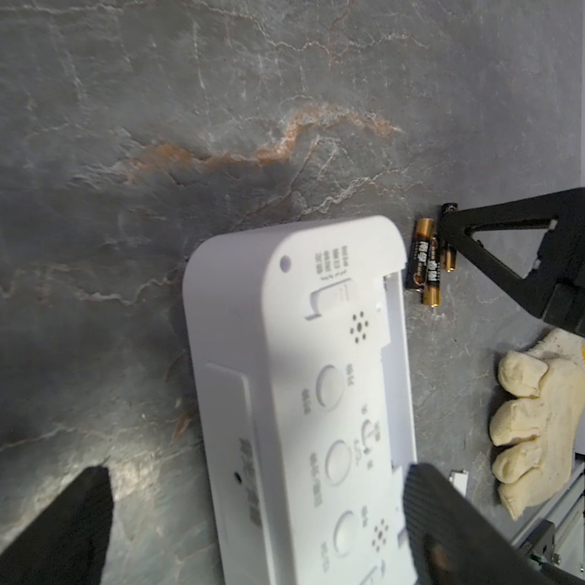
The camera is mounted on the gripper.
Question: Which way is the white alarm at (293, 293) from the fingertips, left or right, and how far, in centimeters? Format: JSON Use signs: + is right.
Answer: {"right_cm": 1.2}

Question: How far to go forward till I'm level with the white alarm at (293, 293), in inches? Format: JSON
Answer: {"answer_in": 1.2}

